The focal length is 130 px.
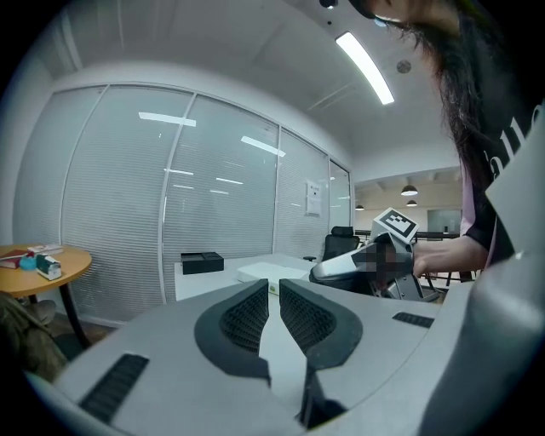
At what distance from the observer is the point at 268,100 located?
1.355m

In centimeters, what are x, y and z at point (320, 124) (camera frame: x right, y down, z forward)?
(85.9, -168.5, 195.8)

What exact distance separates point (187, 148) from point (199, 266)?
0.957 metres

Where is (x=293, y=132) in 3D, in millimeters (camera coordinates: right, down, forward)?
(271, -1148, 1536)

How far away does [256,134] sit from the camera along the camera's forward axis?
4.163 ft

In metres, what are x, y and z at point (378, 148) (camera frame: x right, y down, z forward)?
(2.186, -1.435, 2.037)

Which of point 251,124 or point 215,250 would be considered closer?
point 215,250

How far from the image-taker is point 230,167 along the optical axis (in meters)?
1.121

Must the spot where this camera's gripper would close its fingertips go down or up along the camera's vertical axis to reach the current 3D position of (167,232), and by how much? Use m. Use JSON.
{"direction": "down", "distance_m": 0.059}

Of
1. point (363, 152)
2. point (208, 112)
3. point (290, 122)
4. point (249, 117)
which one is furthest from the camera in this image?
point (363, 152)

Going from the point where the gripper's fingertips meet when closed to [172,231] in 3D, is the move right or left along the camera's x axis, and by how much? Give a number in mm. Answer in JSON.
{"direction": "left", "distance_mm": 794}

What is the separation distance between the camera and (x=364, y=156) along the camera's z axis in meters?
2.303

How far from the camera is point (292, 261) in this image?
1.079 metres

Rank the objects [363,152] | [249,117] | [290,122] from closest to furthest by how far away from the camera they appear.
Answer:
[249,117] < [290,122] < [363,152]

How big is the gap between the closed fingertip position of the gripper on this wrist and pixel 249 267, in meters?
0.627

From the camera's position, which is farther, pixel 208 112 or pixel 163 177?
pixel 208 112

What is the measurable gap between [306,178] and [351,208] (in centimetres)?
145.4

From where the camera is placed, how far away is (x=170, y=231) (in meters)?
0.846

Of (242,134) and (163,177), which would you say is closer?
(163,177)

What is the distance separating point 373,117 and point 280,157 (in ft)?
8.399

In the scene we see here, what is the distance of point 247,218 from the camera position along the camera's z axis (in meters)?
1.214

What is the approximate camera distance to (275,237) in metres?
1.383

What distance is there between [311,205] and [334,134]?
1.733m

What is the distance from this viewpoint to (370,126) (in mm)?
2100

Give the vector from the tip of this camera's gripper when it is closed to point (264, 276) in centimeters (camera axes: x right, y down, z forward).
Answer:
(-5.0, 23.2, 48.0)

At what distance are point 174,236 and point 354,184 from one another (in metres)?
3.196

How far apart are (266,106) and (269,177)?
0.991 m
